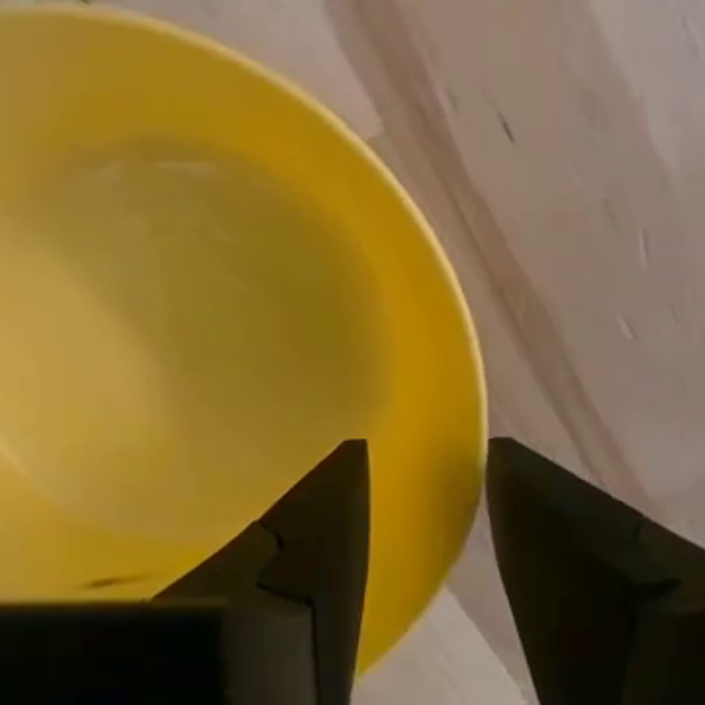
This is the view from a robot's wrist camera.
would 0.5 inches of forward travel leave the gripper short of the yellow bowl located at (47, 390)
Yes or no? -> Yes
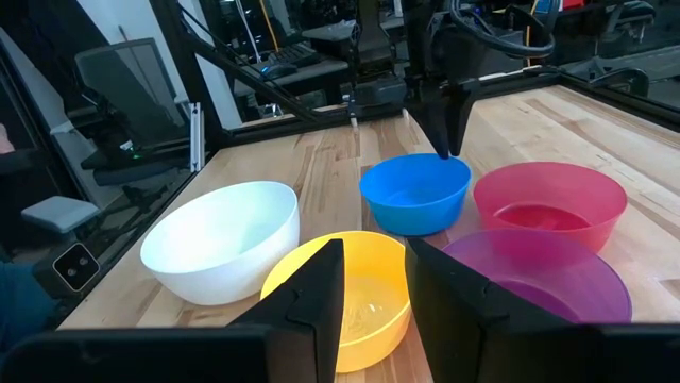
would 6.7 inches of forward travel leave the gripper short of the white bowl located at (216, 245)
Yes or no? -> Yes
